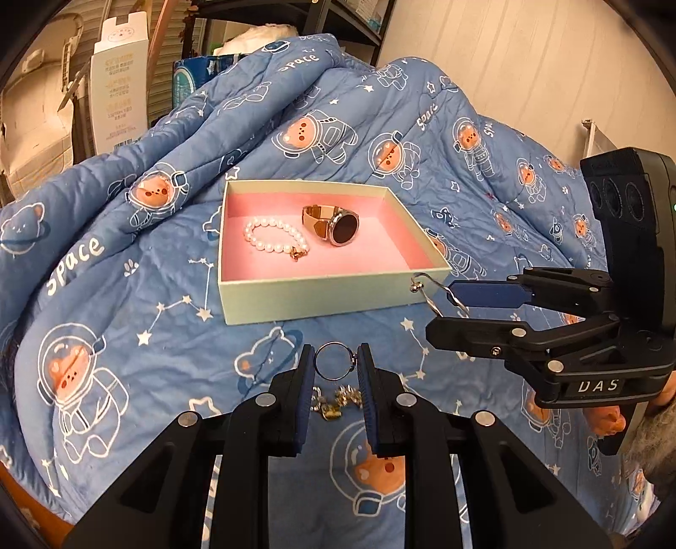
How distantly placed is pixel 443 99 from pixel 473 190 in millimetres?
194

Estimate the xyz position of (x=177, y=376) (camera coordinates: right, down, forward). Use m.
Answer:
(-0.109, 0.063, 0.144)

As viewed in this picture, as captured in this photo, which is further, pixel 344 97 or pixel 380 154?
pixel 380 154

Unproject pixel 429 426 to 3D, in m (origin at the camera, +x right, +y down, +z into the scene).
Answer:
(0.027, 0.042, 0.065)

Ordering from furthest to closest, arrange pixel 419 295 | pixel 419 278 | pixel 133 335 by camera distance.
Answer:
pixel 419 295, pixel 419 278, pixel 133 335

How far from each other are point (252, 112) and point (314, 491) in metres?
0.38

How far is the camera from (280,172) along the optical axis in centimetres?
31.1

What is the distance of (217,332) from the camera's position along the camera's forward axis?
18.0 centimetres

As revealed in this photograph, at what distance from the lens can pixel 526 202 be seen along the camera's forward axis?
448 mm

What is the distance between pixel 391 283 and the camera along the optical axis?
0.688 feet

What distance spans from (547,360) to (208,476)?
0.13m

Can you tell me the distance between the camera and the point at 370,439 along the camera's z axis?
0.239 ft

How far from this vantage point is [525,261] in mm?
348

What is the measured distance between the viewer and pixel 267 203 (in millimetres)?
279

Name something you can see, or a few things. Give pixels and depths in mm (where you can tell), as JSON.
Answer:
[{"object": "pearl bracelet", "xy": [275, 239]}, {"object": "watch", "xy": [334, 224], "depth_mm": 260}, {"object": "thin ring", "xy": [335, 361]}, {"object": "open box", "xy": [321, 298], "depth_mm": 196}, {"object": "bed quilt", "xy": [106, 304]}]

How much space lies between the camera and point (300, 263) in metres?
0.25

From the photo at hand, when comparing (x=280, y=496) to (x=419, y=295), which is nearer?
(x=280, y=496)

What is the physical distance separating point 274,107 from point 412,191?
0.25 meters
